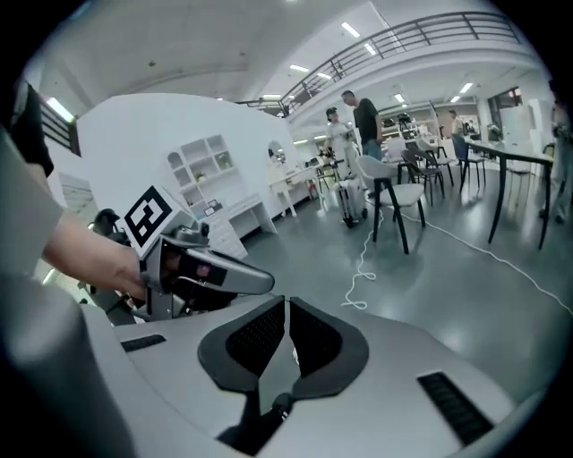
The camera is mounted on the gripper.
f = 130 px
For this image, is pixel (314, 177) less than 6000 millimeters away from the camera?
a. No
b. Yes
b
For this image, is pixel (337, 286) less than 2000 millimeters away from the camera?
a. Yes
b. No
a
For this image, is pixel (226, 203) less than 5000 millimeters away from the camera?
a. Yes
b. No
a
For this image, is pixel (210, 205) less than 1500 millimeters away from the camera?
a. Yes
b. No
b
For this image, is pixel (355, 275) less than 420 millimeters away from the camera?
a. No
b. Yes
a
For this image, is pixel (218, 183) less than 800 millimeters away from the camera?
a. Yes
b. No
b
